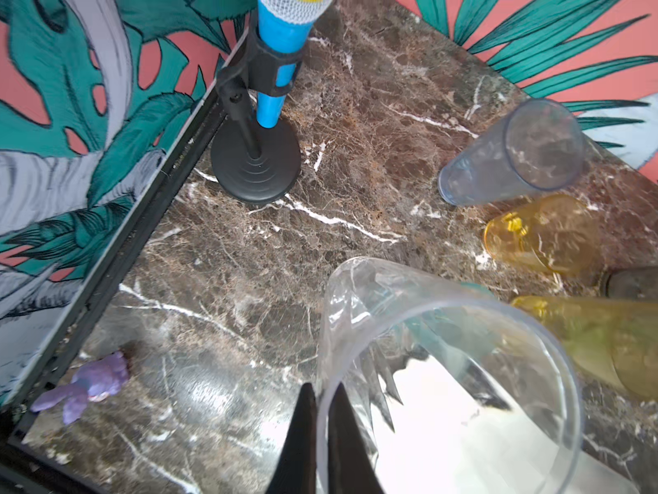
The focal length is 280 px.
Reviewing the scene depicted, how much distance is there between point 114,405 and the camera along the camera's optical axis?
328 millimetres

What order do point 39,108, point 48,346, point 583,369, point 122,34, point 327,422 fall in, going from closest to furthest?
point 327,422
point 39,108
point 122,34
point 583,369
point 48,346

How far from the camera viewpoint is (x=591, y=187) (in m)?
0.430

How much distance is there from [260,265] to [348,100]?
24.5 cm

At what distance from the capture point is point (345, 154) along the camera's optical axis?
380mm

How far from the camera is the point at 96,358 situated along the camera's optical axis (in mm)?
327

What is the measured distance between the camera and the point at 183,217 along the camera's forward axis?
34.7cm

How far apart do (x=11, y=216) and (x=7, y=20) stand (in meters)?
0.145

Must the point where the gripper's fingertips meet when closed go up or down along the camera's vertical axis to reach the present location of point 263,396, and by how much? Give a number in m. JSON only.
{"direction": "down", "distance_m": 0.127}

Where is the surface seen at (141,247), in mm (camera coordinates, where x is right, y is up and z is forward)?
(-236, 0, 342)

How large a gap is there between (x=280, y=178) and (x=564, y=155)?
11.87 inches

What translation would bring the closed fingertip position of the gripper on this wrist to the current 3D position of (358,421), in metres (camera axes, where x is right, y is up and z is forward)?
(0.015, -0.018, 0.019)

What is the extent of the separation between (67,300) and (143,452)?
20.8cm

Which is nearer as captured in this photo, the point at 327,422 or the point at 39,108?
the point at 327,422

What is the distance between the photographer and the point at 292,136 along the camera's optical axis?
35.6 cm

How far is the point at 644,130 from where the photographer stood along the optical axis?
15.80 inches

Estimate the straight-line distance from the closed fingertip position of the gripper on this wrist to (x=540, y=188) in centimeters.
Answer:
28.4

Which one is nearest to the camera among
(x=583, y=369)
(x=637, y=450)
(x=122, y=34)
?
(x=122, y=34)

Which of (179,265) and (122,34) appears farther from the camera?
(179,265)

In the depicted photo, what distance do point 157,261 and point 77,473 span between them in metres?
0.243

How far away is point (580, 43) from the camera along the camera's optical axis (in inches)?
13.68

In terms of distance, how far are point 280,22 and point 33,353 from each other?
479mm

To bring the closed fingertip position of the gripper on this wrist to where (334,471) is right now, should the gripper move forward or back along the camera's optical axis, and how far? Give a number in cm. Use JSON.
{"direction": "back", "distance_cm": 3.2}

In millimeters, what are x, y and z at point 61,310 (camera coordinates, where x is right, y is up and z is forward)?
(-355, -79, 360)

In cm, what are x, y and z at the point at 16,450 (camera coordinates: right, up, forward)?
(-36.8, -22.4, 32.1)

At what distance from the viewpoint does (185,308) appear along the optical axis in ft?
1.125
